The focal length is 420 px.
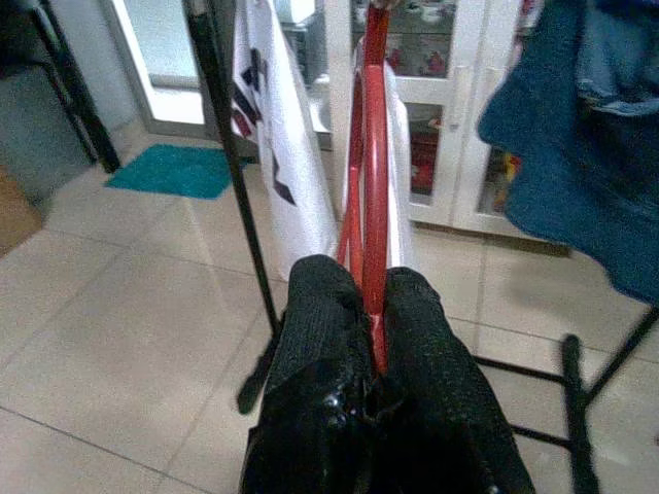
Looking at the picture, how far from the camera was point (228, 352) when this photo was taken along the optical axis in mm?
1024

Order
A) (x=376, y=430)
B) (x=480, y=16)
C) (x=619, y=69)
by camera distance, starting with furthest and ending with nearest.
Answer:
(x=480, y=16), (x=619, y=69), (x=376, y=430)

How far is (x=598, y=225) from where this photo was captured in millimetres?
554

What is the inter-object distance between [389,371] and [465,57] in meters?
1.016

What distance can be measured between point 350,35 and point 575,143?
0.638 m

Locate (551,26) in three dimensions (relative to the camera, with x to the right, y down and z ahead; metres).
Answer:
(0.270, -0.267, 0.512)

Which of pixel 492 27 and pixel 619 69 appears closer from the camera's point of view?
pixel 619 69

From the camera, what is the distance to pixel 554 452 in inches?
32.44

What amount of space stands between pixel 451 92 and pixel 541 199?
19.65 inches

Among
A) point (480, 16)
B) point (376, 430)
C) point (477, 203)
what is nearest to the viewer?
point (376, 430)

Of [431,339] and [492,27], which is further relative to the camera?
[492,27]

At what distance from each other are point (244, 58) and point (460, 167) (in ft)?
2.345

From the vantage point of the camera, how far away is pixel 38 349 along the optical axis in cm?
107.0

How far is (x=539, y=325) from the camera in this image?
1036mm

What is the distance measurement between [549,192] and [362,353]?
1.975ft

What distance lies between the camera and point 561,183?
564mm

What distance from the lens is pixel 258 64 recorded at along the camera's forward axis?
53.9 cm

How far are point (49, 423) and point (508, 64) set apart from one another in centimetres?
128.4

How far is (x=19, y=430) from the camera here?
3.000ft

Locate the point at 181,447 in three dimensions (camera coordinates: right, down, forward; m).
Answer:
(-0.310, 0.421, 0.868)

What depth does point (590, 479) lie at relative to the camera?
0.769 meters

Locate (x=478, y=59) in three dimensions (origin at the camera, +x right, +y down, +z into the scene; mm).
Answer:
(327, -413, 931)

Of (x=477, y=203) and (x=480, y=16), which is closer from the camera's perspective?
(x=480, y=16)
